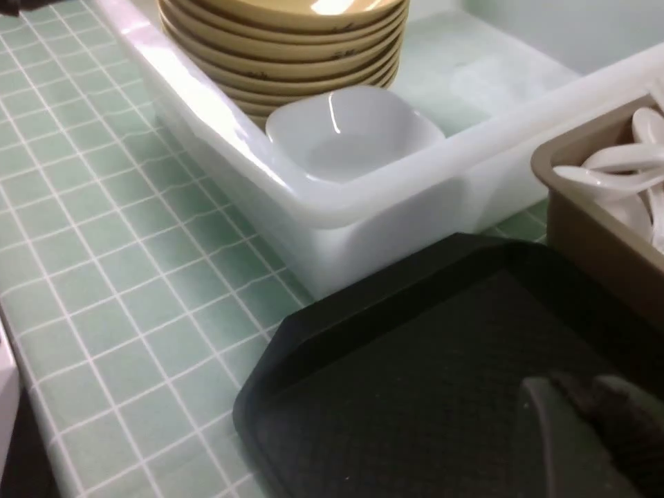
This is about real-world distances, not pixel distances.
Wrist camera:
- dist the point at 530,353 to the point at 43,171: 480 millimetres.
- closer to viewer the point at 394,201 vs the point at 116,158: The point at 394,201.
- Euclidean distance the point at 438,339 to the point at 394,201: 136 millimetres.
